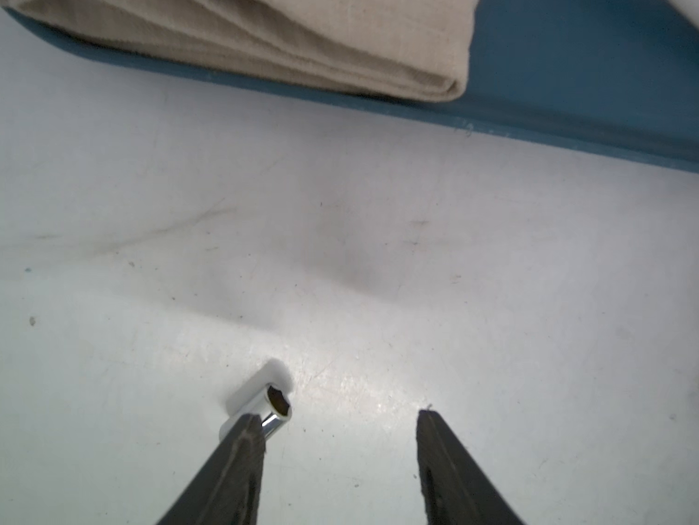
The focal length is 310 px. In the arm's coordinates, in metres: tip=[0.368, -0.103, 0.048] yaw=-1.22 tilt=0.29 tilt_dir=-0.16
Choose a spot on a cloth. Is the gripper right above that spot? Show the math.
Cloth: pixel (360, 30)
Where the gripper would land: (315, 359)
Gap right in the image ≈ 0.009 m
Gap up in the image ≈ 0.103 m
Image right, in the arm's axes = (cos(yaw), sin(yaw)) = (cos(-1.22), sin(-1.22)) = (0.344, -0.939)
Image up, in the arm's axes = (-sin(yaw), cos(yaw)) = (0.939, 0.344)
Move = gap right · image right + gap up · image up = 0.009 · (0.344, -0.939) + 0.103 · (0.939, 0.344) = (0.100, 0.027) m
Goal = tip + move = (0.368, -0.103) + (0.100, 0.027) = (0.468, -0.076) m
Length of the move = √(0.100² + 0.027²) = 0.104 m
Lined up (within 0.02 m)? 0.104 ≥ 0.02, so no
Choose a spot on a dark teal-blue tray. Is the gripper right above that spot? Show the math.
Dark teal-blue tray: pixel (595, 73)
Where the gripper would land: (315, 359)
Gap right in the image ≈ 0.101 m
Gap up in the image ≈ 0.102 m
Image right, in the arm's axes = (cos(yaw), sin(yaw)) = (cos(-1.22), sin(-1.22)) = (0.344, -0.939)
Image up, in the arm's axes = (-sin(yaw), cos(yaw)) = (0.939, 0.344)
Move = gap right · image right + gap up · image up = 0.101 · (0.344, -0.939) + 0.102 · (0.939, 0.344) = (0.131, -0.060) m
Goal = tip + move = (0.368, -0.103) + (0.131, -0.060) = (0.499, -0.163) m
Length of the move = √(0.131² + (-0.060)²) = 0.144 m
Lined up (within 0.02 m)? 0.144 ≥ 0.02, so no
